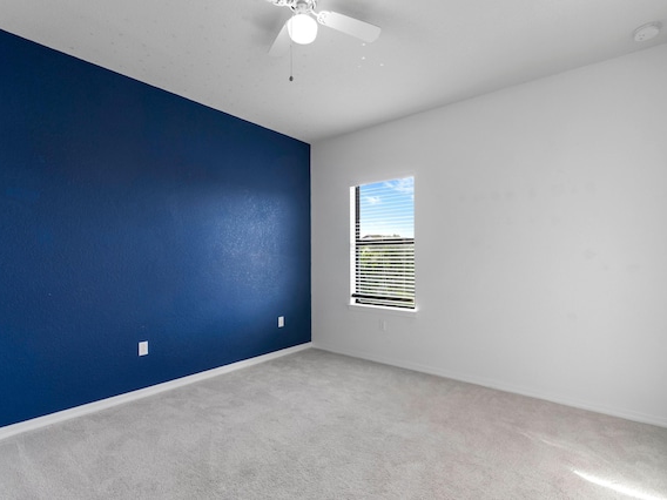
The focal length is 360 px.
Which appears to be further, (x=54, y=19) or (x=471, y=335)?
(x=471, y=335)

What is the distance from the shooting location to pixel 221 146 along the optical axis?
3.88m

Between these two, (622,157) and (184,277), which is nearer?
(622,157)

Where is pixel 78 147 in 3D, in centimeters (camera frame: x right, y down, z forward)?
(-199, -80, 290)

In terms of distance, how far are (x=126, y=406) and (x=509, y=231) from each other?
11.7 ft

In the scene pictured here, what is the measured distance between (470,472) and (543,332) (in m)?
1.54

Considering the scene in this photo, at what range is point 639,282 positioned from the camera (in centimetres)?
260

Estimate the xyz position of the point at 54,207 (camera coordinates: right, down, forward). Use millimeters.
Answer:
(-2072, -320, 2775)

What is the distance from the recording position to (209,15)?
2323 mm

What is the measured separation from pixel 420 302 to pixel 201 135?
2.83m

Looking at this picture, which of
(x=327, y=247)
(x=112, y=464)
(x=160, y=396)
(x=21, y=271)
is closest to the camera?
(x=112, y=464)

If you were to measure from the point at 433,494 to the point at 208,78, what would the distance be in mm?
3394

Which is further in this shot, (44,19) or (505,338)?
(505,338)

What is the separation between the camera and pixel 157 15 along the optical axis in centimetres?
234

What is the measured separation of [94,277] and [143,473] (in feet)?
5.27

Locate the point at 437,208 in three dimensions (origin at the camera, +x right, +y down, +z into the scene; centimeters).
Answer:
(107, -43, 369)

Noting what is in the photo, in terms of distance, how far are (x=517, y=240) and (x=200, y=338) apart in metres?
3.15

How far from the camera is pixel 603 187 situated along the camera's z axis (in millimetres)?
2745

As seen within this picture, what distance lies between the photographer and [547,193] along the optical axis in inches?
118

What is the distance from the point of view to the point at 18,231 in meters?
2.61

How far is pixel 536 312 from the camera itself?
3.07 metres

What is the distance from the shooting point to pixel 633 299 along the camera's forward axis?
2624mm

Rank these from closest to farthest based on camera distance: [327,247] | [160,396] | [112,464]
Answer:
[112,464], [160,396], [327,247]
